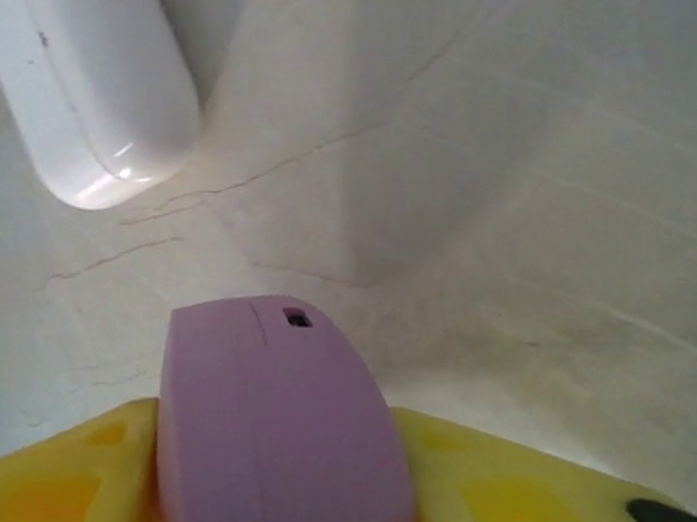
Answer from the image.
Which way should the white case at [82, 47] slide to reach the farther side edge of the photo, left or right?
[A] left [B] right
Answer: [B]
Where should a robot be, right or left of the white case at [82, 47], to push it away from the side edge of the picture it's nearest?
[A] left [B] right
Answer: [A]
